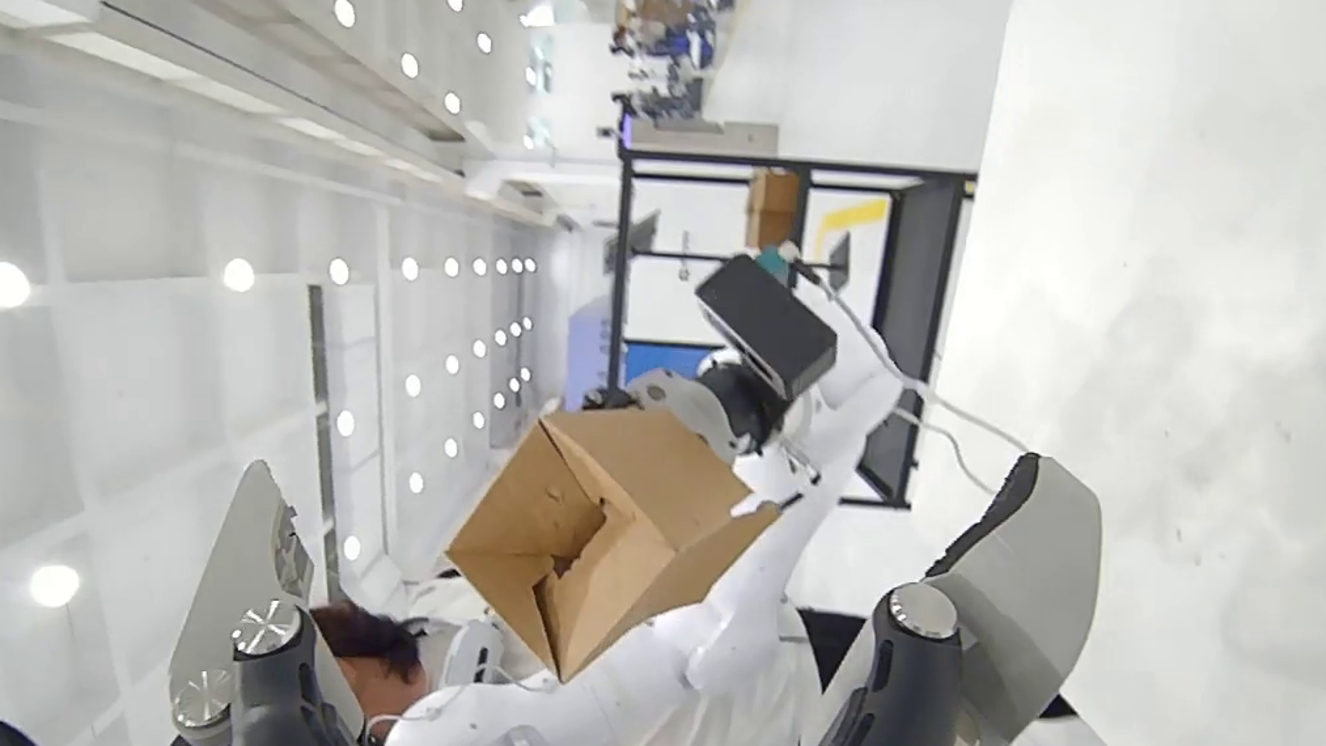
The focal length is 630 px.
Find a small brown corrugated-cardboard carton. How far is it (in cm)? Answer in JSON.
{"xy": [614, 477], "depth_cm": 26.4}
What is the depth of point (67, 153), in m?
3.207
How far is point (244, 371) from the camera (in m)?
4.273
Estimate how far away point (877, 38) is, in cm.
259.5
